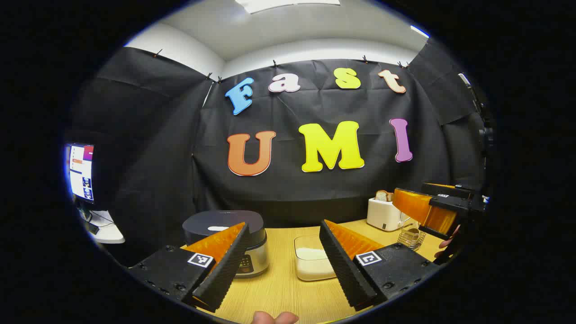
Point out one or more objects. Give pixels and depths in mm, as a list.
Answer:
- toaster (383, 212): 465 mm
- rice cooker (257, 257): 241 mm

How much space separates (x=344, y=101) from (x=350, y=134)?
9.83 inches

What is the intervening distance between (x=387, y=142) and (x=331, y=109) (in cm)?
38.1

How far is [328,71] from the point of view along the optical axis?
0.784 metres

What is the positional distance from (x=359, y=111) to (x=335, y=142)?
270 millimetres

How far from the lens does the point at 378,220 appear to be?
1.619ft

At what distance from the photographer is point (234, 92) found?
935mm

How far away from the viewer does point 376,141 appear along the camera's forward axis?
2.116ft

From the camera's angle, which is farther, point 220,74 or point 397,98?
point 220,74

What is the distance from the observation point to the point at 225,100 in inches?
37.27

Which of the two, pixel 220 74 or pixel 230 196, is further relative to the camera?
pixel 220 74

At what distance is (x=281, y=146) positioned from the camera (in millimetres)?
782

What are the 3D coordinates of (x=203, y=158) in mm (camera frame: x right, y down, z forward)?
(-546, -39, 811)

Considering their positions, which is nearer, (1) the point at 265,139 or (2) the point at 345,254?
(2) the point at 345,254

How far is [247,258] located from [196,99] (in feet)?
3.980

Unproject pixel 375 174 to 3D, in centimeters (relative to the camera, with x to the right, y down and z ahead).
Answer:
(44.9, 6.1, 63.5)

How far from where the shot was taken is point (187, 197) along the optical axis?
732mm

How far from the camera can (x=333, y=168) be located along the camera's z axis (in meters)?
0.699
